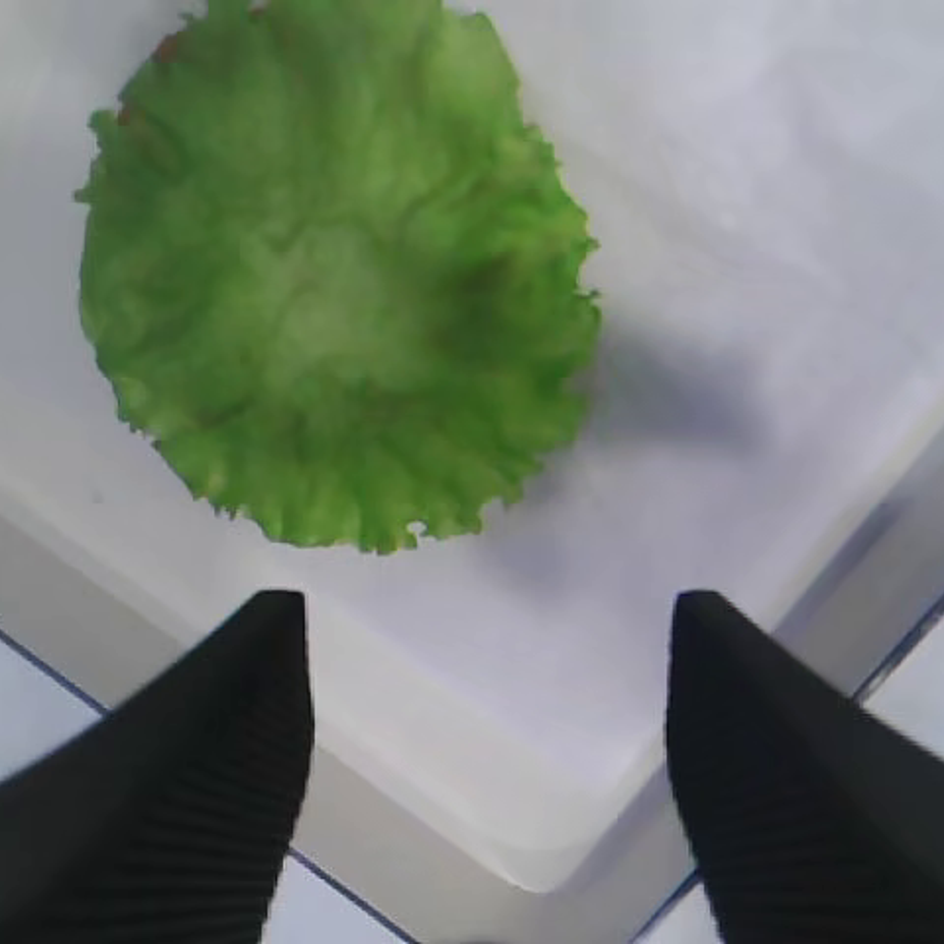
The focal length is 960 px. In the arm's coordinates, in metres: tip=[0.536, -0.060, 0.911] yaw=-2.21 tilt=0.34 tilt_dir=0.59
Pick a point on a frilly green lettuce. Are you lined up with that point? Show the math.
Frilly green lettuce: at (339, 266)
Where the gripper would land: (624, 455)
Error right in the picture ≈ -0.057 m
Error up in the picture ≈ 0.040 m
Picture right, in the arm's axes = (cos(yaw), sin(yaw)) = (cos(-2.21), sin(-2.21)) = (-0.597, -0.803)
Picture up, in the arm's axes = (-sin(yaw), cos(yaw)) = (0.803, -0.597)
Move = error right · picture right + error up · picture up = -0.057 · (-0.597, -0.803) + 0.040 · (0.803, -0.597) = (0.066, 0.022) m
New position = tip + move = (0.536, -0.060) + (0.066, 0.022) = (0.602, -0.038) m
Length of the move = √(0.066² + 0.022²) = 0.070 m
Lined up (within 0.02 m)? 0.070 ≥ 0.02, so no
